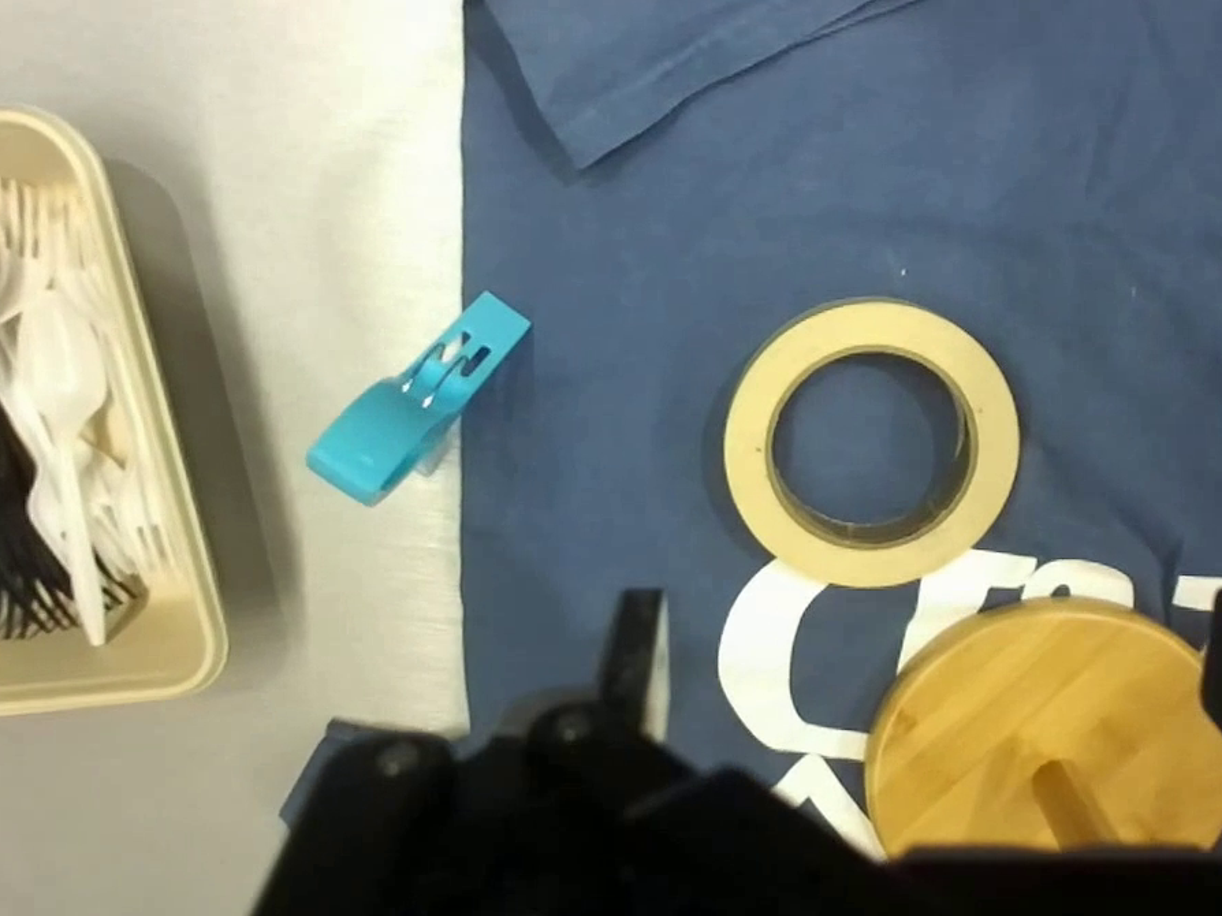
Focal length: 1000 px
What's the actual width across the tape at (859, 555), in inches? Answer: 4.5 inches
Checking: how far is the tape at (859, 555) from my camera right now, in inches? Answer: 16.1 inches
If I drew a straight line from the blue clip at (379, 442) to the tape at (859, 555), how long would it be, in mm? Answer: 194 millimetres
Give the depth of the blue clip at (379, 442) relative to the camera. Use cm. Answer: 31.0 centimetres
